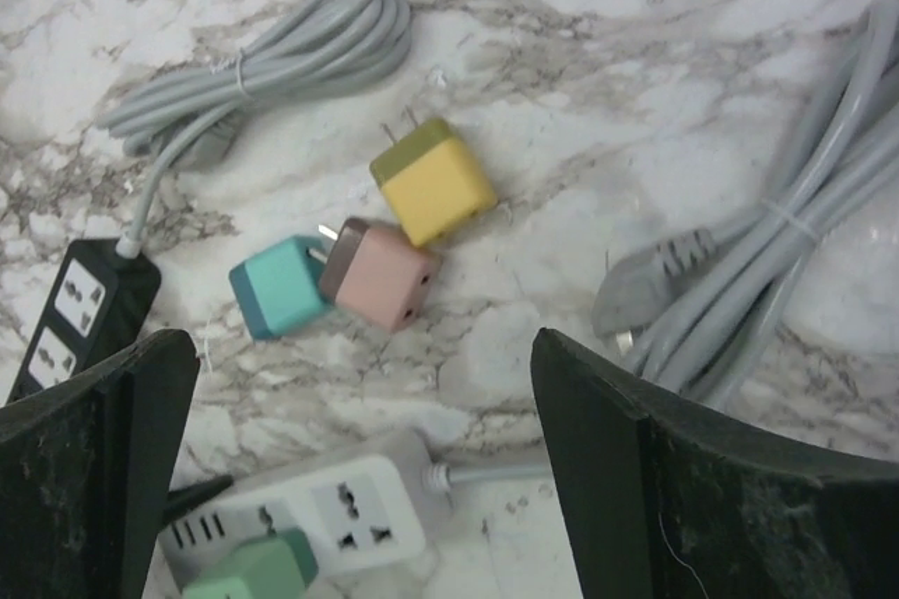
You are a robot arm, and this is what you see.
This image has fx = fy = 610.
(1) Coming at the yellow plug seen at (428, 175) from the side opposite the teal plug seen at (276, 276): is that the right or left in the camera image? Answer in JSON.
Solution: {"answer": "right"}
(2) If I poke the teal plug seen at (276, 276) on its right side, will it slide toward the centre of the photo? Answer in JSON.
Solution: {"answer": "no"}
